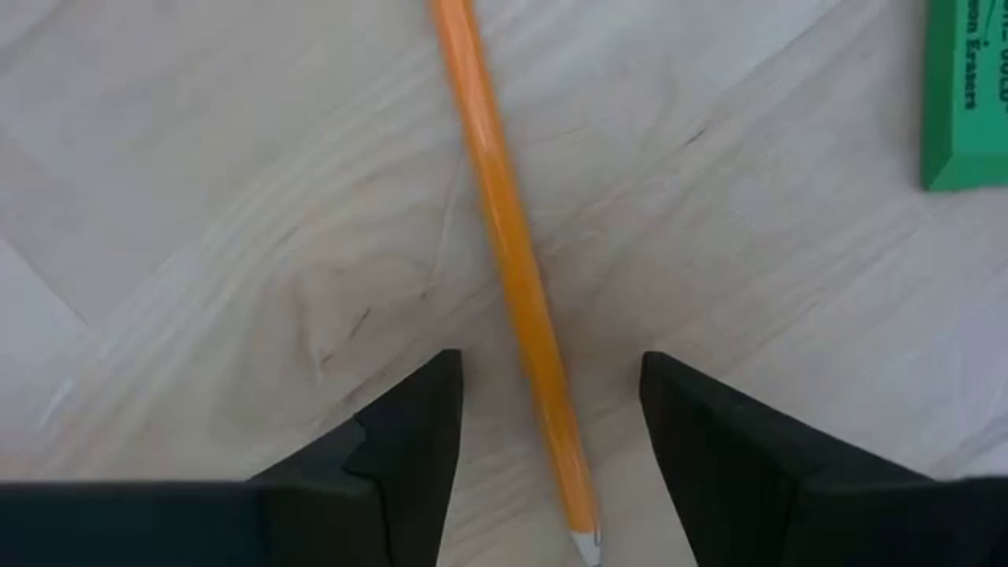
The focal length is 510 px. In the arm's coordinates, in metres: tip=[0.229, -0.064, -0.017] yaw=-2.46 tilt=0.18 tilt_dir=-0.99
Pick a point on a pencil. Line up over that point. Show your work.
Pencil: pixel (544, 363)
Going straight down, the gripper lands at: (555, 377)
Error right in the picture ≈ -0.004 m
Error up in the picture ≈ 0.007 m
Picture right, in the arm's axes = (cos(yaw), sin(yaw)) = (cos(-2.46), sin(-2.46)) = (-0.777, -0.630)
Picture up, in the arm's axes = (-sin(yaw), cos(yaw)) = (0.630, -0.777)
Move = error right × picture right + error up × picture up = -0.004 × (-0.777, -0.630) + 0.007 × (0.630, -0.777) = (0.008, -0.003) m
Target = tip + move = (0.229, -0.064) + (0.008, -0.003) = (0.237, -0.067) m
Length of the move = √(0.008² + (-0.003)²) = 0.009 m
Already lined up (within 0.02 m)? 0.009 < 0.02, so yes
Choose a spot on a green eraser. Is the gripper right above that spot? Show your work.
Green eraser: pixel (964, 148)
Going straight down, the gripper lands at: (555, 377)
Error right in the picture ≈ 0.068 m
Error up in the picture ≈ 0.046 m
Picture right, in the arm's axes = (cos(yaw), sin(yaw)) = (cos(-2.46), sin(-2.46)) = (-0.777, -0.630)
Picture up, in the arm's axes = (-sin(yaw), cos(yaw)) = (0.630, -0.777)
Move = error right × picture right + error up × picture up = 0.068 × (-0.777, -0.630) + 0.046 × (0.630, -0.777) = (-0.024, -0.079) m
Target = tip + move = (0.229, -0.064) + (-0.024, -0.079) = (0.205, -0.143) m
Length of the move = √((-0.024)² + (-0.079)²) = 0.083 m
Lined up (within 0.02 m)? 0.083 ≥ 0.02, so no
